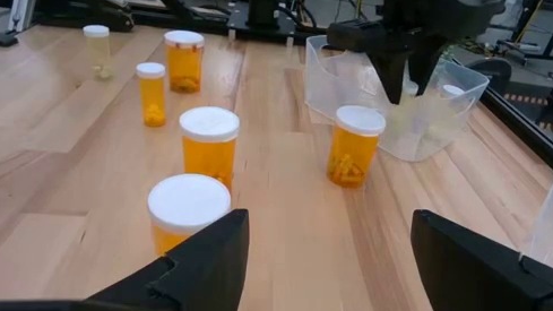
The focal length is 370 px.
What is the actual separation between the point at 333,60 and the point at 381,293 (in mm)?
341

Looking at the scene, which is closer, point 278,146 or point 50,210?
point 50,210

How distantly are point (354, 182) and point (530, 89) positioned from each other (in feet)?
10.173

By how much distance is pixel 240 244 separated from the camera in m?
0.092

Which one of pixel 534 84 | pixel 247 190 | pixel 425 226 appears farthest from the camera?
pixel 534 84

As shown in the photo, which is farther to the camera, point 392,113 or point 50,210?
point 392,113

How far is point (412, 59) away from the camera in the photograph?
0.347 meters

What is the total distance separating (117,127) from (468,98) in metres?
0.387

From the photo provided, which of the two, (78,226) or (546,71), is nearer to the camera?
(78,226)

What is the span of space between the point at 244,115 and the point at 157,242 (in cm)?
25.8

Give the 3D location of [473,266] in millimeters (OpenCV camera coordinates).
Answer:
(40, 23, 72)

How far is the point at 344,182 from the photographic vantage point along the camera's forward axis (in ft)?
1.154

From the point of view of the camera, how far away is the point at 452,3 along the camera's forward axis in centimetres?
28.1

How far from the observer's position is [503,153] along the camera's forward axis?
1.422 feet

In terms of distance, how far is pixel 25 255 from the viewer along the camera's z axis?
0.260m

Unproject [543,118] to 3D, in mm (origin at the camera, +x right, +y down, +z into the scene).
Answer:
(1753, -246, 2271)

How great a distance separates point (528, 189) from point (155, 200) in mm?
378

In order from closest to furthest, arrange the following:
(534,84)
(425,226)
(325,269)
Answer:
(425,226), (325,269), (534,84)

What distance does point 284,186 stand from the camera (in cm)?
34.6

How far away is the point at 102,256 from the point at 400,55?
0.294 m

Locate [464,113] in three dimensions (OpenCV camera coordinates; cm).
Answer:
(22.0, -4.9, 41.4)

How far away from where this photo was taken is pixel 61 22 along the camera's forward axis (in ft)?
2.087

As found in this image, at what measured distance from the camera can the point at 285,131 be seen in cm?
43.0
